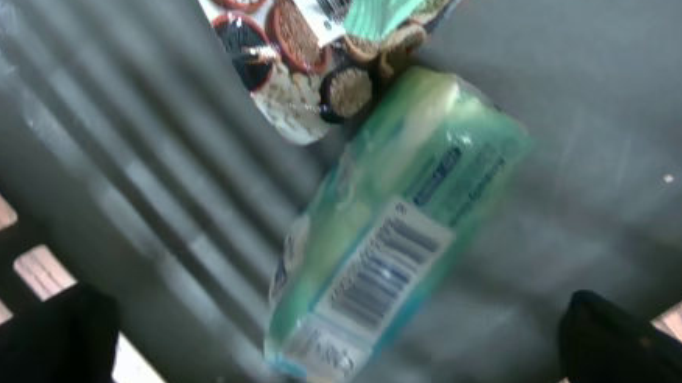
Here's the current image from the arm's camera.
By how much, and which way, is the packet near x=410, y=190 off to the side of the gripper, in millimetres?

Right by 17 mm

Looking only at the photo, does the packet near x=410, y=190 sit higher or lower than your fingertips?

Higher

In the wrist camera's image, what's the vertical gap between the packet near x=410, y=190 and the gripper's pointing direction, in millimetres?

Up by 15 mm

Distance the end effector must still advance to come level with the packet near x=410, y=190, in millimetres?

19 mm

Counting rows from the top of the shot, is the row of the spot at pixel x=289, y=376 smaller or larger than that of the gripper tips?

Larger

